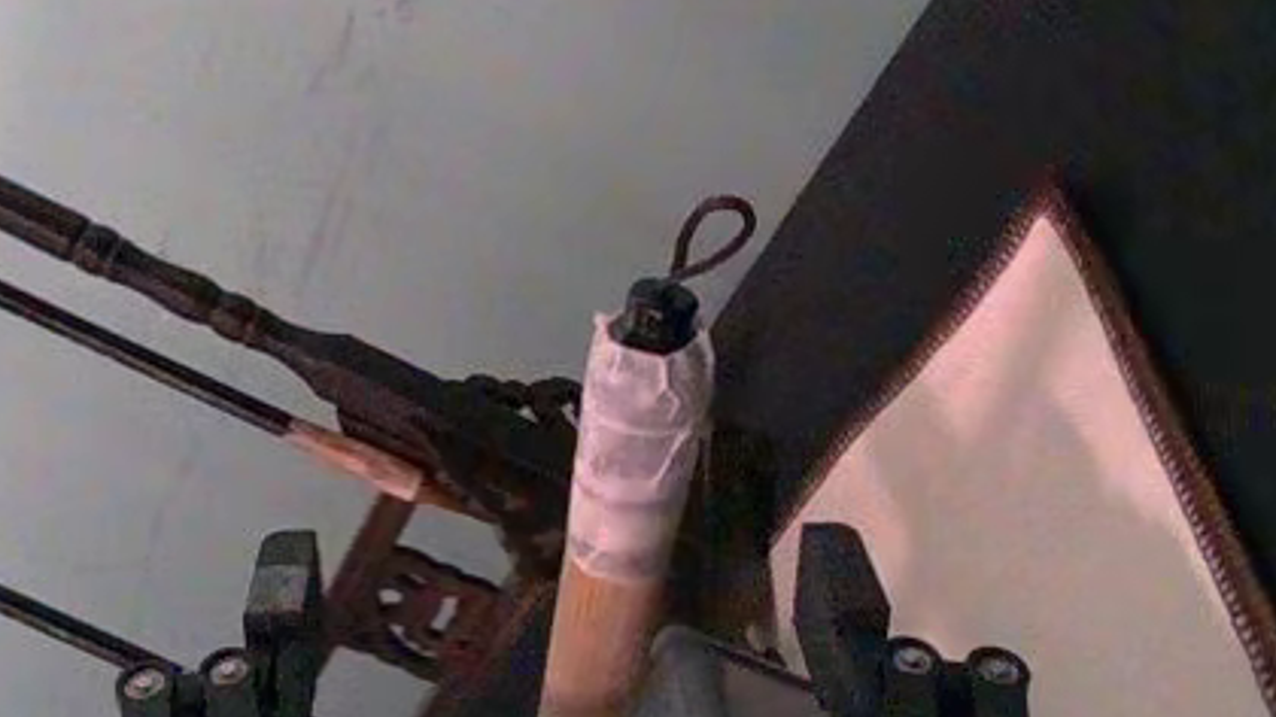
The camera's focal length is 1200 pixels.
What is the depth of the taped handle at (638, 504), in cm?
14.2
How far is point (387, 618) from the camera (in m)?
0.366
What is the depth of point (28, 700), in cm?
71.1
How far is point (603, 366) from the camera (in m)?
0.136
